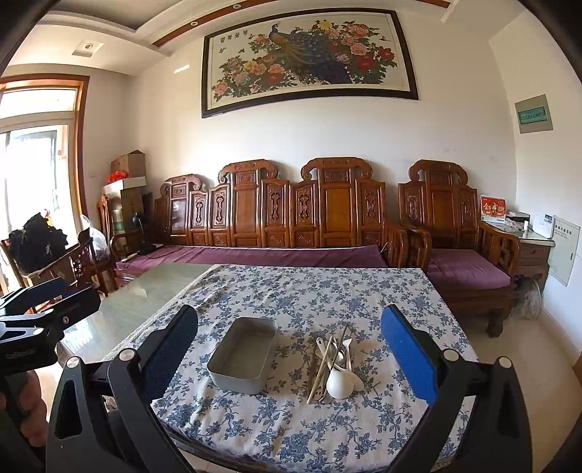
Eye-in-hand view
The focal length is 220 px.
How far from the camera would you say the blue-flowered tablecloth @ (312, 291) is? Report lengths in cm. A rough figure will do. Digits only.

80

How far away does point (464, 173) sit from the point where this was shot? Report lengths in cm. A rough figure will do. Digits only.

127

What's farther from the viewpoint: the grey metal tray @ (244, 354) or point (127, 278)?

point (127, 278)

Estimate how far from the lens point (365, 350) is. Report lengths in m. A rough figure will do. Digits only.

0.49

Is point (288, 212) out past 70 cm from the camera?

yes

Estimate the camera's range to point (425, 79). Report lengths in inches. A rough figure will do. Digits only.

46

